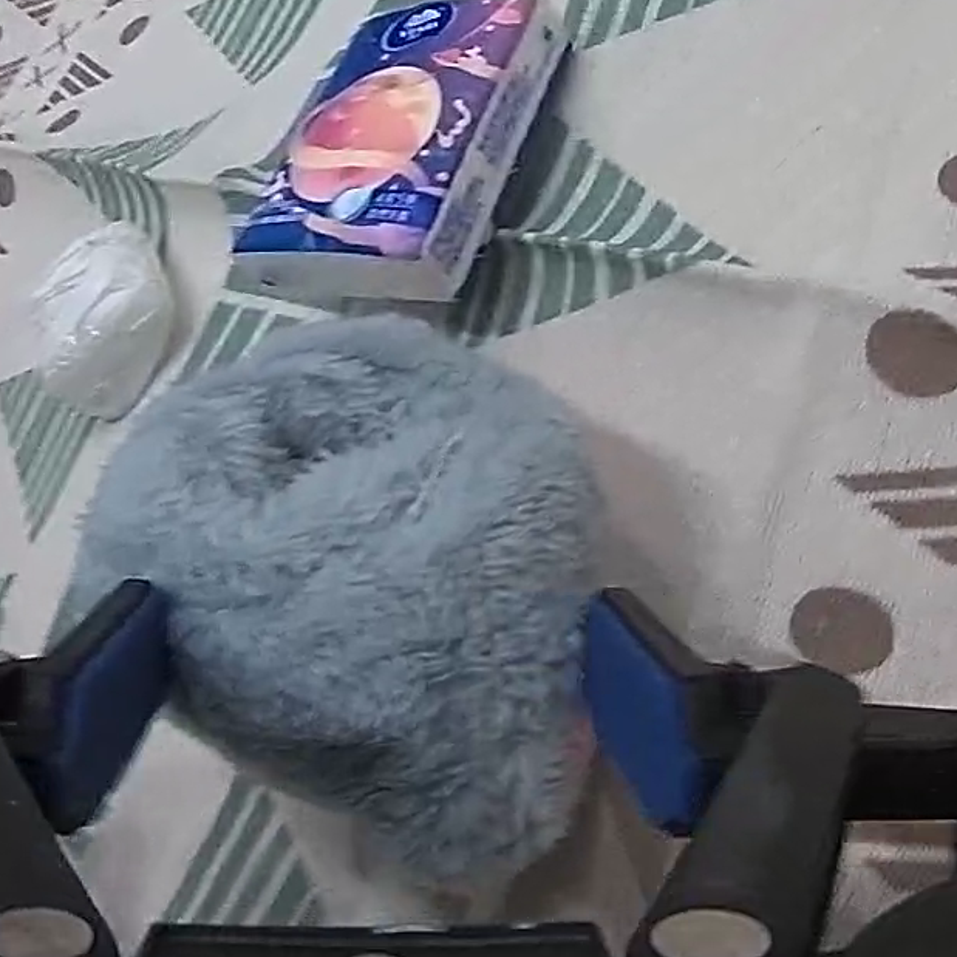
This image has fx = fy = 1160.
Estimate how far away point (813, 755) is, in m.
0.077
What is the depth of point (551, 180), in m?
0.238
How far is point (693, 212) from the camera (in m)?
0.214
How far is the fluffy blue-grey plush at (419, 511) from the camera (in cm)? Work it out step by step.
Physical size ≈ 6.1 cm
Opposite edges: (257, 770), (508, 370)
Size in pixels = sqrt((508 - 257)^2 + (770 - 370)^2) = 472 px
Distance from the camera = focal length * physical size / size in pixels = 1160 * 6.1 / 472 = 15.0 cm
